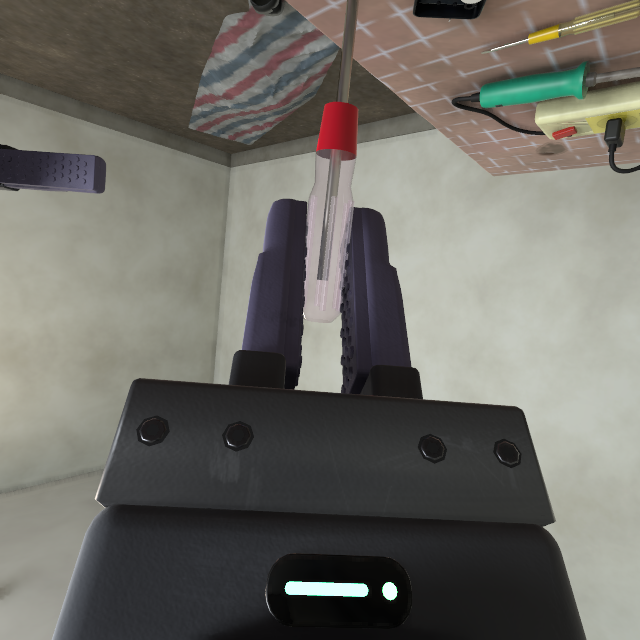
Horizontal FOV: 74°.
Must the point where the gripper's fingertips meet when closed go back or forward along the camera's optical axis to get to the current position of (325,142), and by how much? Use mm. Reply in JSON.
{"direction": "back", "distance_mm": 18}

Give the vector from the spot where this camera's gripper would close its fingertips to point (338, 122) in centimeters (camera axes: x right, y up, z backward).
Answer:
(0.3, 2.2, 1.9)

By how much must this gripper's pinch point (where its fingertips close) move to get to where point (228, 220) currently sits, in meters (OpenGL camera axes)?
(-0.787, 0.825, -3.478)

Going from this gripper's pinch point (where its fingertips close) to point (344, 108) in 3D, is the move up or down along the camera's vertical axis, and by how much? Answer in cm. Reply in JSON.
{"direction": "up", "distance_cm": 2.6}

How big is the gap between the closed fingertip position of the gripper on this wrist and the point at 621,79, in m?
0.48

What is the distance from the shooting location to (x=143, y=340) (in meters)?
3.24

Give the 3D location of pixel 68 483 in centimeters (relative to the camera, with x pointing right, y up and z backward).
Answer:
(-173.3, -112.7, -289.5)

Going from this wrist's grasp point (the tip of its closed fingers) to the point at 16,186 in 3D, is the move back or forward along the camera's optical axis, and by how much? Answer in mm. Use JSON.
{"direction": "forward", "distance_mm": 92}

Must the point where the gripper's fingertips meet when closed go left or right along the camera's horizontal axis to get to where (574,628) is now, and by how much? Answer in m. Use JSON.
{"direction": "right", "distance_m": 0.032}

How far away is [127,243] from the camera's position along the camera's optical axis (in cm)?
305.2

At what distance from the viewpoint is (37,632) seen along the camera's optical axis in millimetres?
1734

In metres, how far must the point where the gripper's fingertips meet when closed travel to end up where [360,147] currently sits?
2.73

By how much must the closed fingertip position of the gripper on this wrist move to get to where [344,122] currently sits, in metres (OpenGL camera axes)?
(0.005, 0.022, 0.019)

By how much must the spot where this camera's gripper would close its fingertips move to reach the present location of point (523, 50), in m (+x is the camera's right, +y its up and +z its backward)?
(0.209, 0.250, -0.307)

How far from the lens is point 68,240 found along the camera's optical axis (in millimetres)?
2775

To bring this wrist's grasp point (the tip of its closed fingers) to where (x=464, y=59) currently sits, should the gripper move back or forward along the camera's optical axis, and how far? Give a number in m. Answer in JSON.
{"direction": "forward", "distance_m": 0.335}

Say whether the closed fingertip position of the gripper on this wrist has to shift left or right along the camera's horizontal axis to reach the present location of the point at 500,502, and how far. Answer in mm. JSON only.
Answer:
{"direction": "right", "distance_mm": 26}
